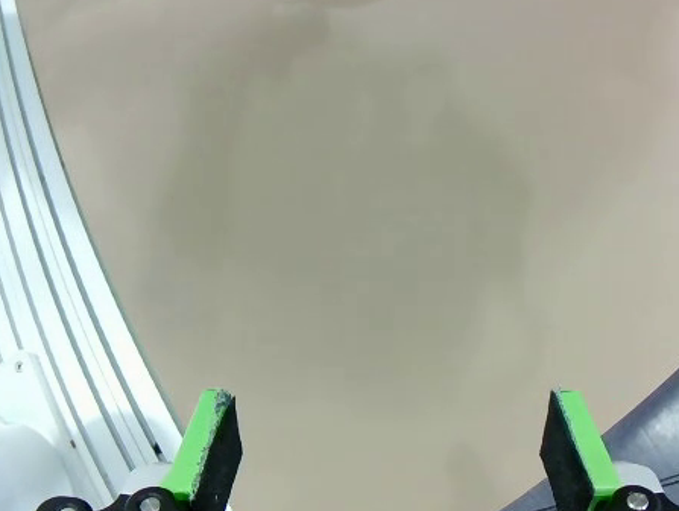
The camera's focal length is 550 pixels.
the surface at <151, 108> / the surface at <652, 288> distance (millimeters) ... 364
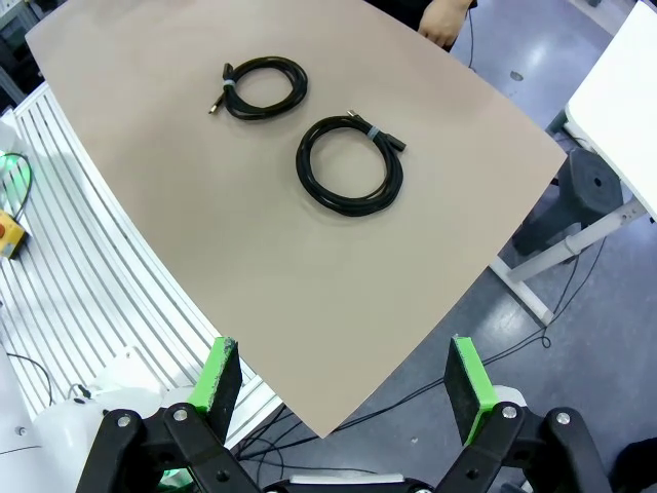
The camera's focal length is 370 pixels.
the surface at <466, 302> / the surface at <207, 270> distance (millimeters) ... 1139
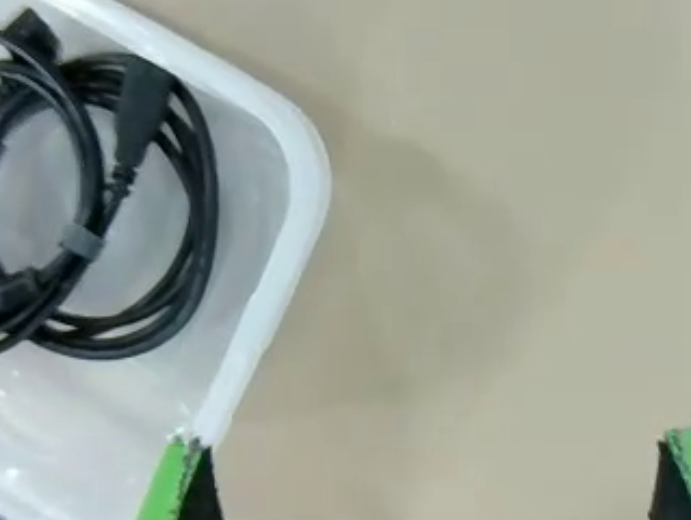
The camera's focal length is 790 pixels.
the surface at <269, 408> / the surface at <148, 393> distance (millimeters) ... 65
